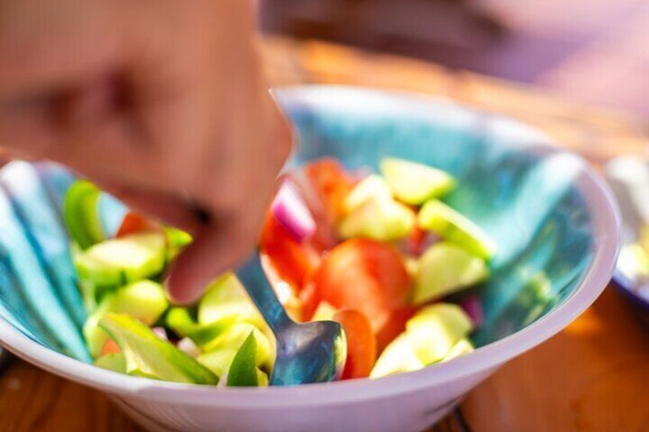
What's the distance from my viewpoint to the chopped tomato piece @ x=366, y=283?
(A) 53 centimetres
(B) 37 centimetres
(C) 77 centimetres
A
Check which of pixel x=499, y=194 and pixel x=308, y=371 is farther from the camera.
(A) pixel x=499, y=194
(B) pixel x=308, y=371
A
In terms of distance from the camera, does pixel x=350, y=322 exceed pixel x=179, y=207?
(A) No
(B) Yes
B
